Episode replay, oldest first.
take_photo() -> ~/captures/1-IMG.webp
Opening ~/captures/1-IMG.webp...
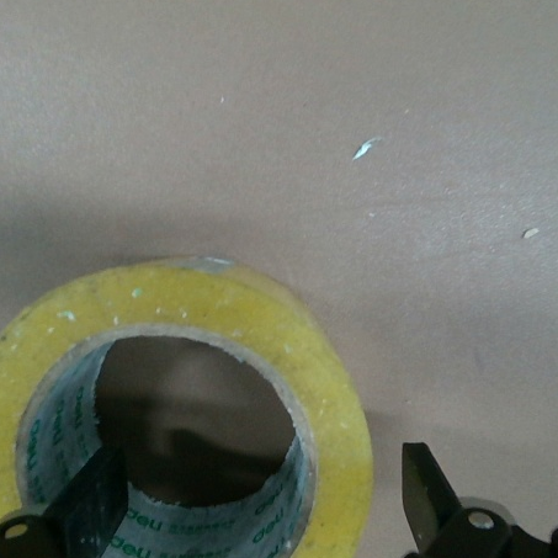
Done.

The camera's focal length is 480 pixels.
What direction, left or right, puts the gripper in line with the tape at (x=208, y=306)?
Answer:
Left.
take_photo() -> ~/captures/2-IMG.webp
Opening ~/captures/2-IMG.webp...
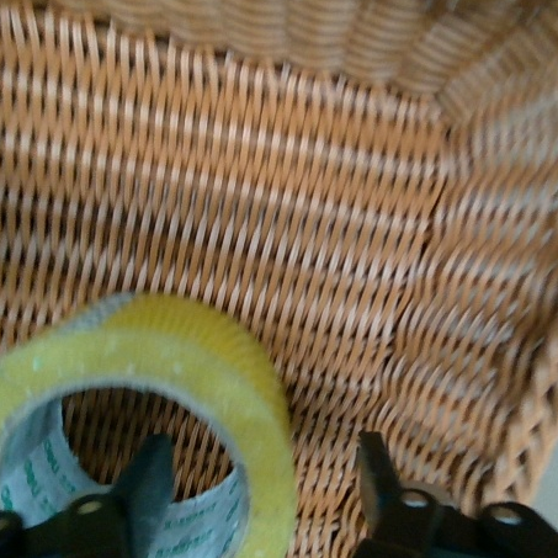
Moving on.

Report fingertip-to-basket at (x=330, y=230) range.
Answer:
8.3 centimetres.
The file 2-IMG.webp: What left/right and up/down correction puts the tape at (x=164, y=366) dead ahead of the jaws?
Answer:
Left by 2.6 centimetres; up by 3.9 centimetres.
